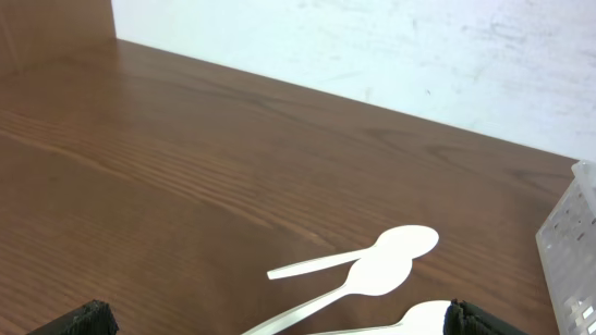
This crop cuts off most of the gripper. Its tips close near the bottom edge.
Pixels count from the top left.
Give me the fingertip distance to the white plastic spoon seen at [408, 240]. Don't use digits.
Twenty-seven centimetres.
